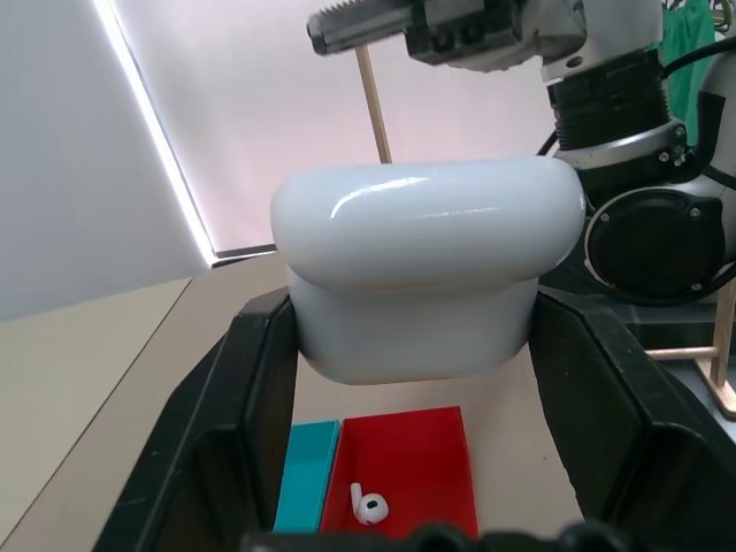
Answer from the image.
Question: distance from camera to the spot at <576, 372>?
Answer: about 7.4 centimeters

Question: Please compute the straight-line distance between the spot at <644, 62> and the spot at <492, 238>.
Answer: about 20.2 centimeters

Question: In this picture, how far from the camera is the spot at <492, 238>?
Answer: about 7.2 centimeters

